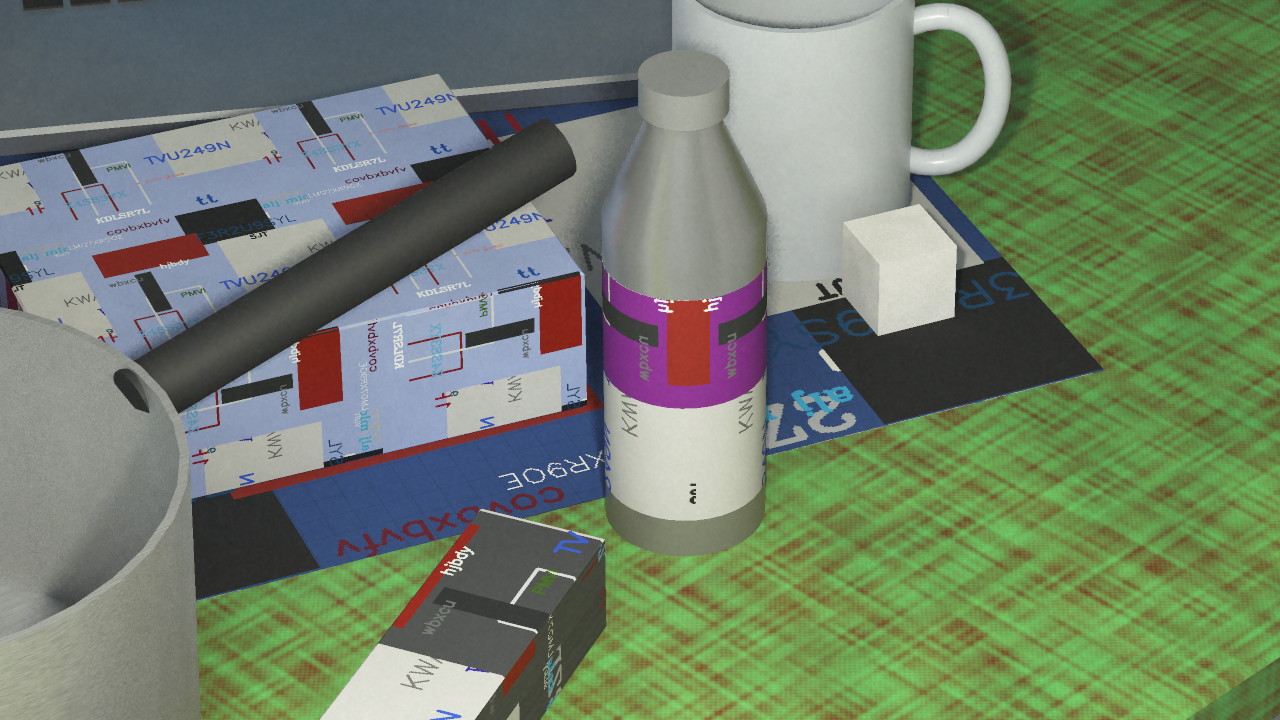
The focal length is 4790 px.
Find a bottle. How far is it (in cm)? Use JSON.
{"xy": [684, 320], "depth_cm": 158.3}
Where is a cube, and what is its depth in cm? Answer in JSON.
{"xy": [899, 269], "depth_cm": 173.5}
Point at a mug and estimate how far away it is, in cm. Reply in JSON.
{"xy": [834, 110], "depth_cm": 173.9}
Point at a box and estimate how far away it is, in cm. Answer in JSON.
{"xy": [261, 213], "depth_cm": 171.3}
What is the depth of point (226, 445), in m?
1.66
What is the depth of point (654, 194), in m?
1.57
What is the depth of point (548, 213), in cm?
181.9
